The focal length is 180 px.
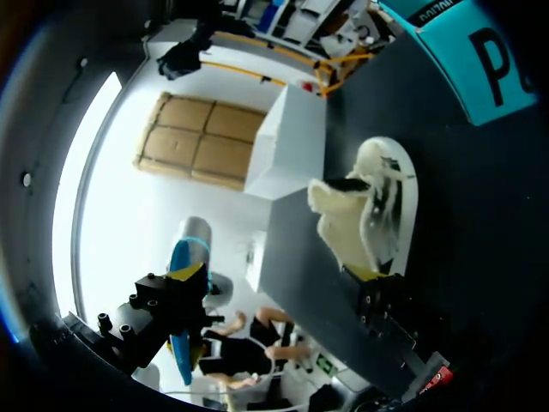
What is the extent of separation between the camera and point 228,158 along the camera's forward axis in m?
1.479

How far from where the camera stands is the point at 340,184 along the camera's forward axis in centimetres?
19.6

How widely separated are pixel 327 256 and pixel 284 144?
0.917 ft

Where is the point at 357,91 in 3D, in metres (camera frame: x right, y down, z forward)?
(0.203, -0.278, 0.356)

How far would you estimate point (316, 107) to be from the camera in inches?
19.19

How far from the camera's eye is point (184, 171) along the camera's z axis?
136.6cm

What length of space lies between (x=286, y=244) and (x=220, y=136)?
1261 millimetres

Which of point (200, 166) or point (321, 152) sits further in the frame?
point (200, 166)

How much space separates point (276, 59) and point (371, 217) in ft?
7.211

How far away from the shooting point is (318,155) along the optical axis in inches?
18.26

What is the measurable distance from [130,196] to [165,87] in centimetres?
128.5

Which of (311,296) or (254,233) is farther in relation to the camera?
(254,233)

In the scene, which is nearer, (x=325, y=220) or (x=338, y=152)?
(x=325, y=220)

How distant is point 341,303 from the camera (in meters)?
0.287

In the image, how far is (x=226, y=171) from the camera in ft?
4.812

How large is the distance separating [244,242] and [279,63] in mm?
1972

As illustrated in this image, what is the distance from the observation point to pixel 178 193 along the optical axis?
1.453 m

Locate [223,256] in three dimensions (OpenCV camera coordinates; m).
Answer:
(-0.459, 0.466, 1.515)

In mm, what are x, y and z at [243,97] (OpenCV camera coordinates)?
(-352, -1155, 1723)

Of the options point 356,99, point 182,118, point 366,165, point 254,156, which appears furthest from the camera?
point 182,118

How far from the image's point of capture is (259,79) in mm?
1810

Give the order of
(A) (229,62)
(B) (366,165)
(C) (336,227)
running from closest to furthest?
(B) (366,165), (C) (336,227), (A) (229,62)

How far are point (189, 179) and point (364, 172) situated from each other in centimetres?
150.1
